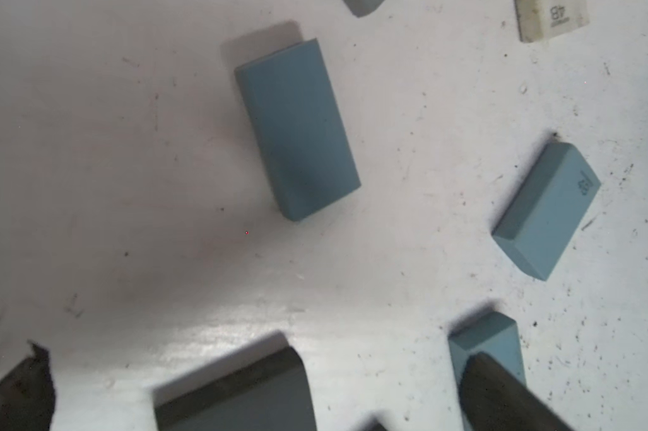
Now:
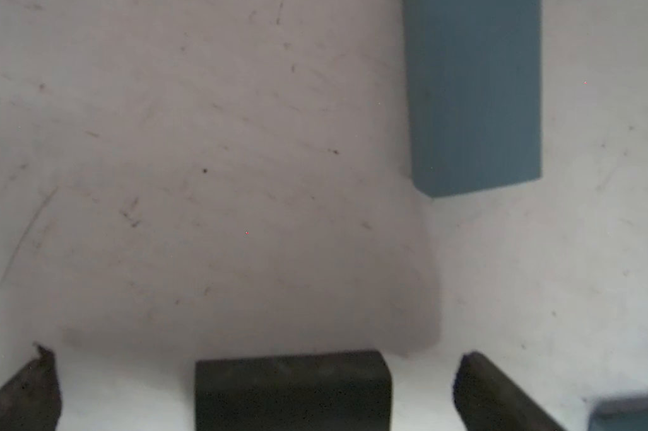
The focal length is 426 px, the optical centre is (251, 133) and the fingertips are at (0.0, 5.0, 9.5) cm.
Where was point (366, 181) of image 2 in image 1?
[250, 223]
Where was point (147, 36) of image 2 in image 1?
[57, 166]
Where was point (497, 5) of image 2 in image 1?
[301, 83]
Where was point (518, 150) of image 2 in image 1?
[344, 170]
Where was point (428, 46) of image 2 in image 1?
[264, 121]
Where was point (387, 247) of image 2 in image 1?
[277, 267]
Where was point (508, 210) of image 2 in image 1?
[351, 212]
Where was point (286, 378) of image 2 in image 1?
[227, 393]
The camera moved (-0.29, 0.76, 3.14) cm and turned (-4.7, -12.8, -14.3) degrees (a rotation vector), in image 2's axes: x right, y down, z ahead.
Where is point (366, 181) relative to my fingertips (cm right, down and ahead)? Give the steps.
Match in image 1: (250, 223)
Lens distortion: small
With the camera's turn undone = (250, 223) rotated by (4.7, 12.8, 14.3) degrees = (327, 197)
Shift in x = 327 − 366 = -39 px
Pixels from centre = 327 − 251 = 76 px
Depth = (focal length × move right − pixels from centre × move ahead) / shift = (426 × (-0.29) − 76 × 3.14) / (-39) = (-123.54 − 238.64) / (-39) = -362.18 / (-39) = 9.3 cm
Right of the camera = (x − centre x) × depth / focal length = (366 − 251) × 9.3 / 426 = 2.5 cm
Down from the camera = (y − centre y) × depth / focal length = (181 − 133) × 9.3 / 426 = 1.0 cm
Offset = (right, down, depth) − fingertips = (2.5, 1.0, 9.3) − (0.0, 5.0, 9.5) = (2.5, -4.0, -0.2) cm
If I closed now, would that point be between the fingertips? no
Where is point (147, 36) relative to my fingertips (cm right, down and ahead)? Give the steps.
Match in image 1: (57, 166)
Lens distortion: small, but non-square pixels can throw off triangulation
Depth ≈ 8.5 cm
Right of the camera = (x − centre x) × depth / focal length = (147 − 251) × 8.5 / 426 = -2.1 cm
Down from the camera = (y − centre y) × depth / focal length = (36 − 133) × 8.5 / 426 = -1.9 cm
Offset = (right, down, depth) − fingertips = (-2.1, -1.9, 8.5) − (0.0, 5.0, 9.5) = (-2.1, -6.9, -1.0) cm
If I closed now, would that point be between the fingertips? no
